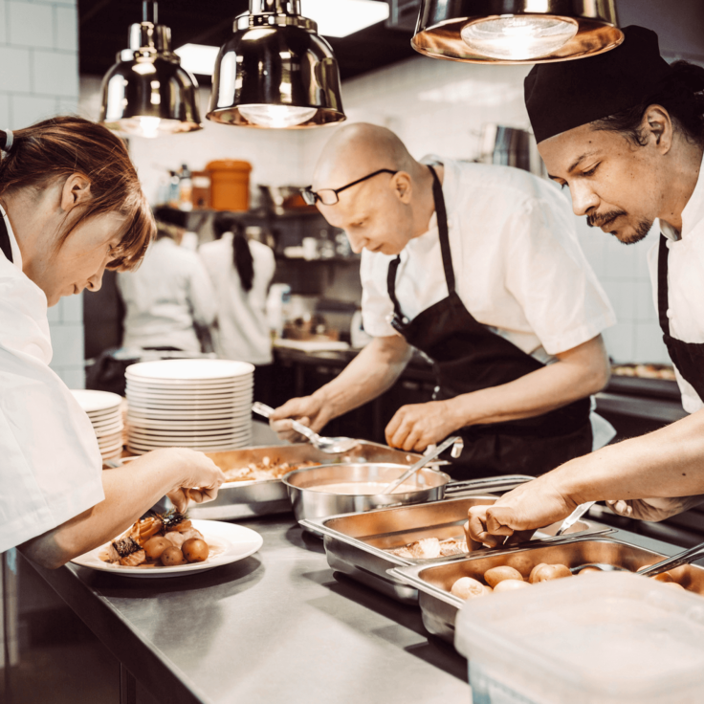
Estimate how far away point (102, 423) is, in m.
2.18
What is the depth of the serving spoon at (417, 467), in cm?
180.1
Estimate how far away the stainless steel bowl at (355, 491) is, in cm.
165.4
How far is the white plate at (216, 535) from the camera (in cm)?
143.6
